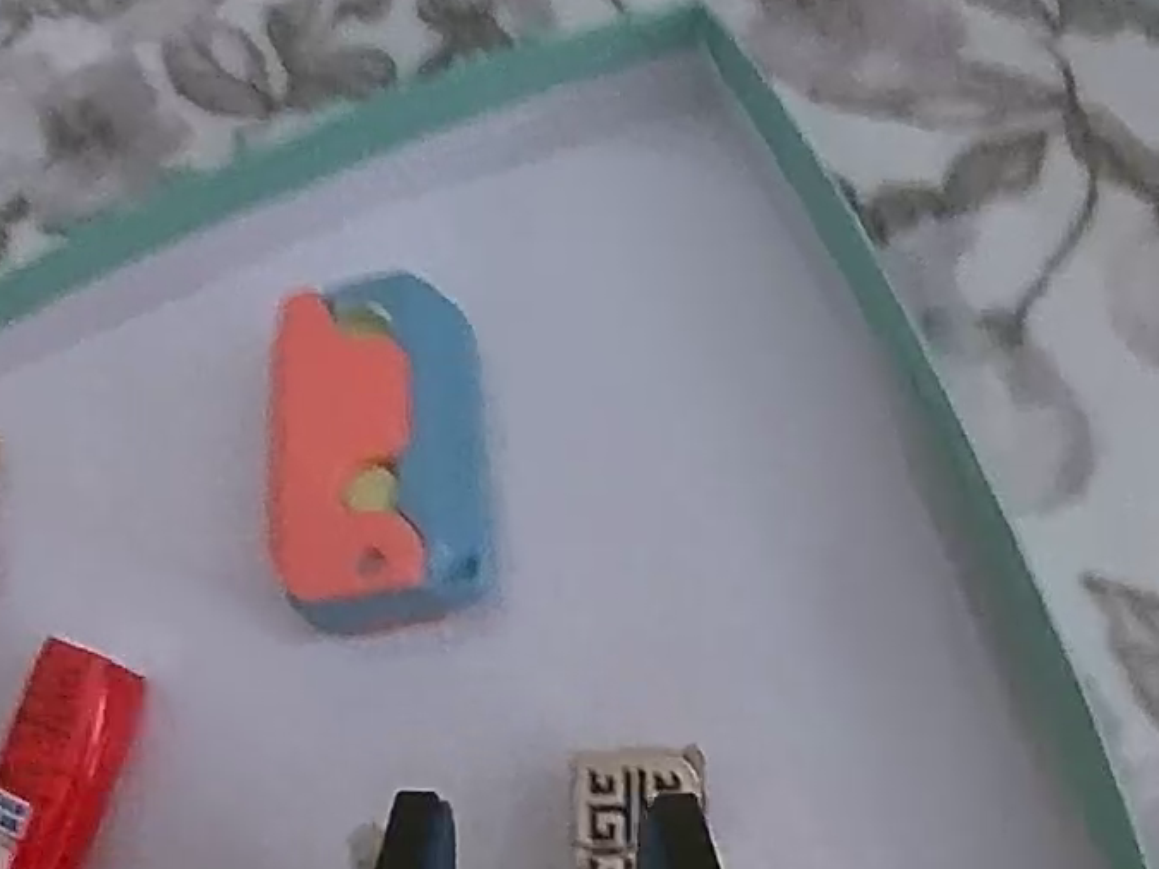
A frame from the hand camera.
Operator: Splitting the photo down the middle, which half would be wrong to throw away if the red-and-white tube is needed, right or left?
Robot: Left
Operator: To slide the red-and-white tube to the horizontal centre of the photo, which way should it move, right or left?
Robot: Right
